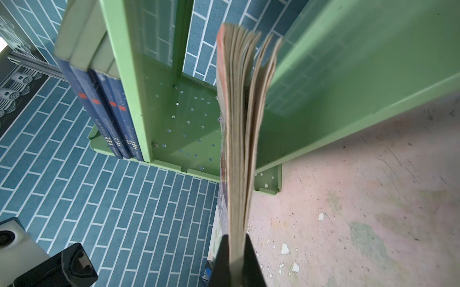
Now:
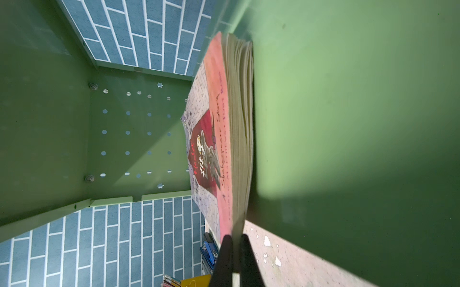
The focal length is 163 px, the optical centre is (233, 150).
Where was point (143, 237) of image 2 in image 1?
[144, 250]
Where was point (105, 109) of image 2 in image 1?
[178, 103]
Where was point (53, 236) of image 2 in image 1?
[68, 222]
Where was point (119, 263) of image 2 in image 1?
[114, 273]
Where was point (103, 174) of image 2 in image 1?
[164, 145]
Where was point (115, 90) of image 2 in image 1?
[187, 93]
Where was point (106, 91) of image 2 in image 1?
[181, 92]
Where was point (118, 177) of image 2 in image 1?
[173, 151]
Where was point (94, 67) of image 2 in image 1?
[179, 76]
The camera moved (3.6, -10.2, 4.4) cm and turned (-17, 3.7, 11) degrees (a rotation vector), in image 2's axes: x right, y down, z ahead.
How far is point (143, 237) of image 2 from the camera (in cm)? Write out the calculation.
Same point in image 1: (144, 250)
Lens distortion: small, but non-square pixels can throw off triangulation
Depth by eye ≈ 68.3 cm
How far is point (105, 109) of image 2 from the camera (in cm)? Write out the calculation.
Same point in image 1: (178, 103)
Lens distortion: small
Without the rotation = (178, 103) rotated by (17, -3.7, -11) degrees = (143, 57)
Shift in y = 57 − 109 = -52 px
Pixels from centre = 57 − 150 = -93 px
Depth = (focal length × move down − pixels from centre × move ahead) / shift = (163 × (-10.2) − (-93) × 4.4) / (-52) = (-1662.6 − (-409.2)) / (-52) = -1253.4 / (-52) = 24.1 cm
